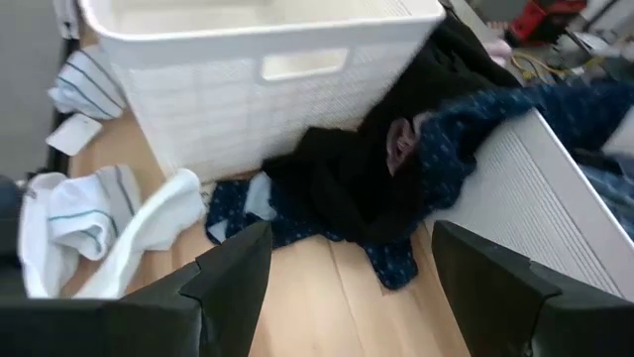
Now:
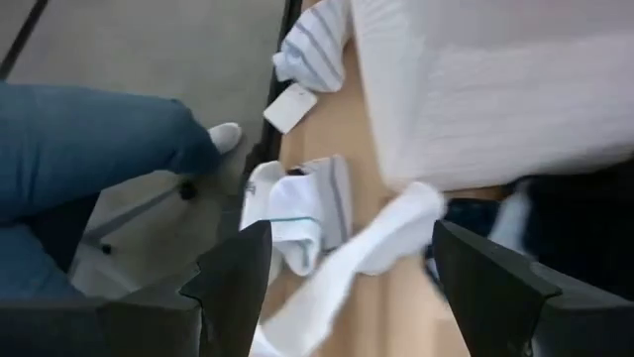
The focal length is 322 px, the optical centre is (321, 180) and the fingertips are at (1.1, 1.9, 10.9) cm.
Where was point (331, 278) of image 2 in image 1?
[118, 253]
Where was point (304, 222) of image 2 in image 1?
[91, 215]
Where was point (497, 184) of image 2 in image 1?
[251, 170]
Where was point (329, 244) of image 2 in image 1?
[120, 229]
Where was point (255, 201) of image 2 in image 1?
[37, 205]
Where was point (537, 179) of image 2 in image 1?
[269, 160]
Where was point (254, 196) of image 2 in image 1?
[35, 201]
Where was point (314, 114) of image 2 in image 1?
[100, 138]
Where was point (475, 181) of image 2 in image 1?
[231, 168]
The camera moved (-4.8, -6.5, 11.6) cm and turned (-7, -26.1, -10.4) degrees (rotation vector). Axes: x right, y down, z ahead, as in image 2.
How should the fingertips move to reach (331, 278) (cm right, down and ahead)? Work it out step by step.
Same point in image 1: (118, 253)
Lens distortion: small
Corrected for the turn = (118, 253) rotated by (7, 26.1, 10.4) degrees = (283, 185)
Disparity in y = 185 − 278 = -93 px
Pixels from centre = 185 − 180 = 5 px
Depth = (focal length × move down − pixels from centre × move ahead) / disparity = (322 × (-6.5) − 5 × 11.6) / (-93) = (-2093 − 58) / (-93) = -2151 / (-93) = 23.1 cm
Right of the camera = (x − centre x) × depth / focal length = (331 − 321) × 23.1 / 322 = 0.7 cm
Down from the camera = (y − centre y) × depth / focal length = (278 − 180) × 23.1 / 322 = 7.0 cm
Offset = (right, down, depth) − fingertips = (0.7, 7.0, 23.1) − (1.1, 1.9, 10.9) = (-0.4, 5.1, 12.2) cm
Between the fingers? no
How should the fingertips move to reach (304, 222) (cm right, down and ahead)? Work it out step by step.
Same point in image 1: (91, 215)
Lens distortion: small
Corrected for the turn = (91, 215) rotated by (7, 26.1, 10.4) degrees = (268, 150)
Disparity in y = 150 − 222 = -72 px
Pixels from centre = 150 − 180 = -30 px
Depth = (focal length × move down − pixels from centre × move ahead) / disparity = (322 × (-6.5) − (-30) × 11.6) / (-72) = (-2093 − (-348)) / (-72) = -1745 / (-72) = 24.2 cm
Right of the camera = (x − centre x) × depth / focal length = (304 − 321) × 24.2 / 322 = -1.3 cm
Down from the camera = (y − centre y) × depth / focal length = (222 − 180) × 24.2 / 322 = 3.2 cm
Offset = (right, down, depth) − fingertips = (-1.3, 3.2, 24.2) − (1.1, 1.9, 10.9) = (-2.4, 1.3, 13.3) cm
Between the fingers? no
